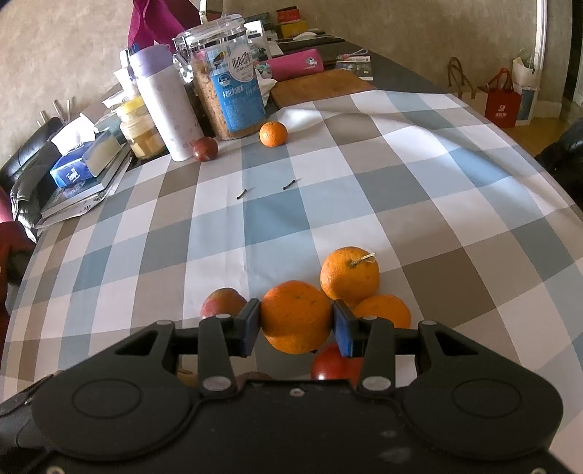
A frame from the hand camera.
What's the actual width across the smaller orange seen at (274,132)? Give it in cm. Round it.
4 centimeters
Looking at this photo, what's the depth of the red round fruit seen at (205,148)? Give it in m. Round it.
The red round fruit seen at (205,148) sits about 0.35 meters away.
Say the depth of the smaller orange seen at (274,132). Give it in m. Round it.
Somewhere near 0.34 meters.
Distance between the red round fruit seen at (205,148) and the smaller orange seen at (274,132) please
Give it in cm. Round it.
10 centimeters
